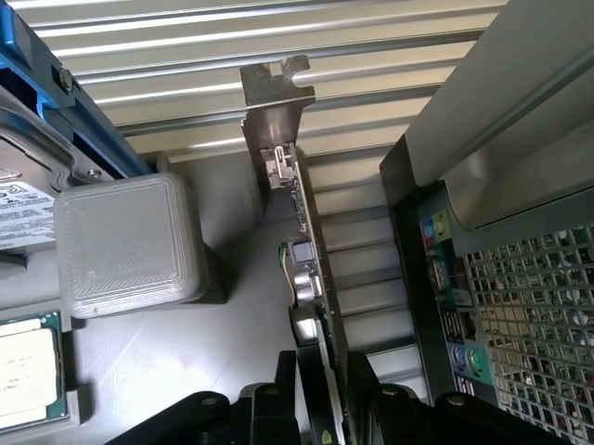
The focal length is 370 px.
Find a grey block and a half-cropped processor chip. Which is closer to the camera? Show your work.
Grey block: pixel (130, 246), depth ≈ 7.5 cm
Half-cropped processor chip: pixel (23, 371), depth ≈ 18.3 cm
Comparison: 7.5 < 18.3
Closer to the camera: grey block
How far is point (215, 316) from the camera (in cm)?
20.8
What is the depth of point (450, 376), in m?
0.20
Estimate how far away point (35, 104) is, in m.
0.09
